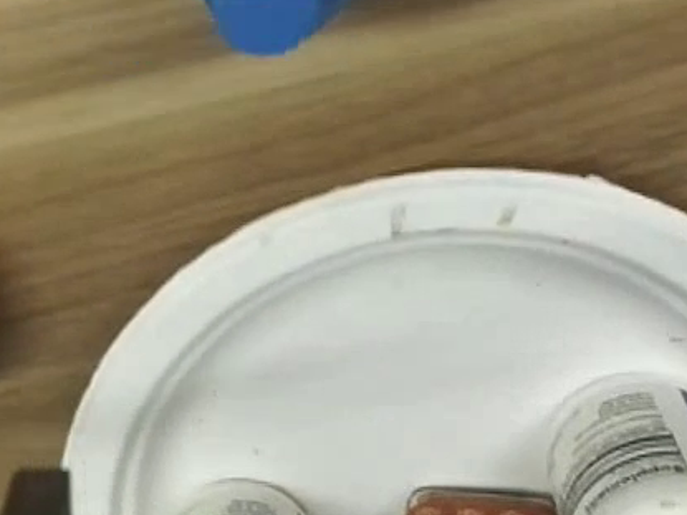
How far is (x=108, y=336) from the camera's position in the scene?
0.337 meters

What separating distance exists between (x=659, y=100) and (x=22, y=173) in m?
0.162

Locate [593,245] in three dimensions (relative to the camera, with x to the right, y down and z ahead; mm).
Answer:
(60, -2, 310)

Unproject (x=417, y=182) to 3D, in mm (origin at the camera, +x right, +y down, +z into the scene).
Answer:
(17, -17, 298)

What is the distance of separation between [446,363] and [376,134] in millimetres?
68

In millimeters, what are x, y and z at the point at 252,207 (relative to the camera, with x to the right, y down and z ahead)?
(-25, -13, 324)

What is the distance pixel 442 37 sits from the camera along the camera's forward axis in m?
0.308

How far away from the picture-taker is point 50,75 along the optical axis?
308mm

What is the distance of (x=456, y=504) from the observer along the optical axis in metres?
0.346

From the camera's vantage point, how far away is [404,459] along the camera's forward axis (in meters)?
0.351

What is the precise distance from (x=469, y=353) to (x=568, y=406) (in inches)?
1.24

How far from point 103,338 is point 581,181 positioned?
13.4 centimetres

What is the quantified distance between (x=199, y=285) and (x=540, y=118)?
0.310 feet

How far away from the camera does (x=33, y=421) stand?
34.7 cm

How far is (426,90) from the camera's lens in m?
0.313

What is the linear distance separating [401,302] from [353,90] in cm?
5.8

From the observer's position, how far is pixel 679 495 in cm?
28.8

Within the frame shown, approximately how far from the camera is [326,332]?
0.333 metres
